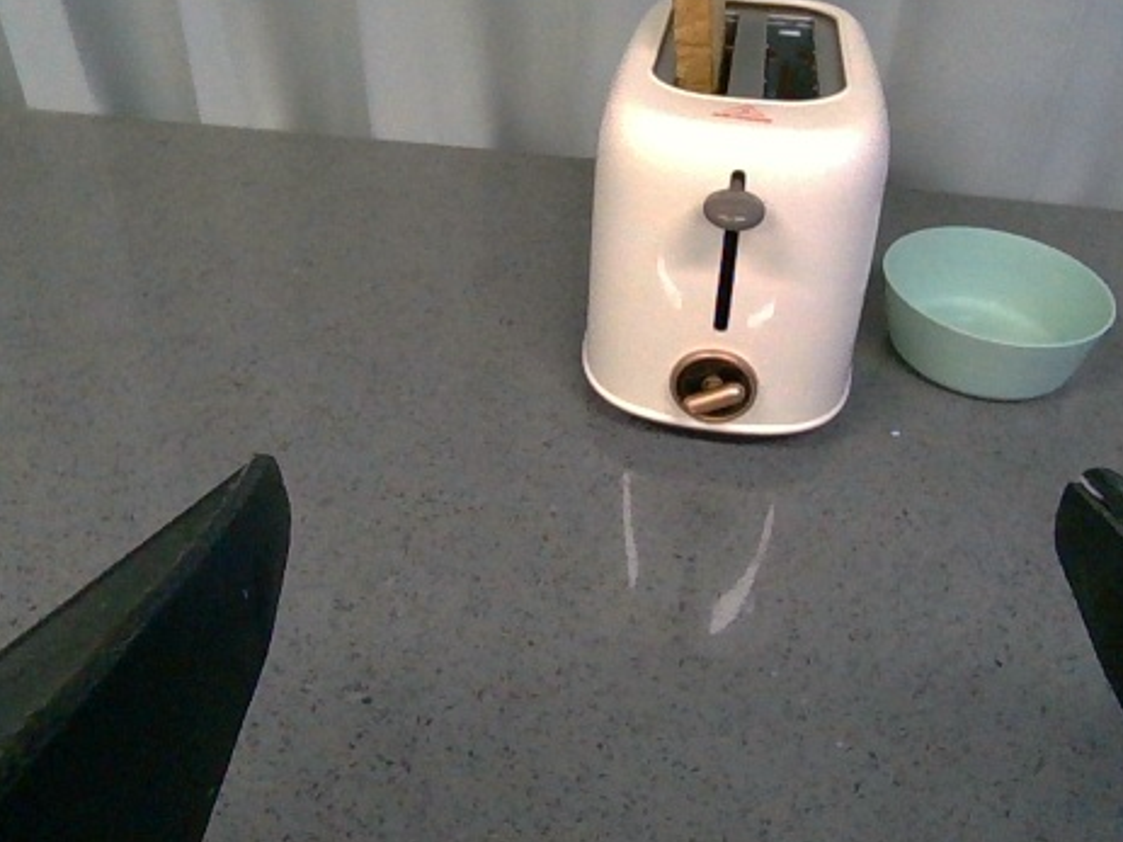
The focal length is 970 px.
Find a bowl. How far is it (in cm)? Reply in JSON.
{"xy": [998, 316], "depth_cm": 57.2}
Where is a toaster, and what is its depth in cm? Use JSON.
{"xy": [738, 195], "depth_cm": 37.3}
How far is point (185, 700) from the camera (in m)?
0.080
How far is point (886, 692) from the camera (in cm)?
35.2
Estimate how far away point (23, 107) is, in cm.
84.3
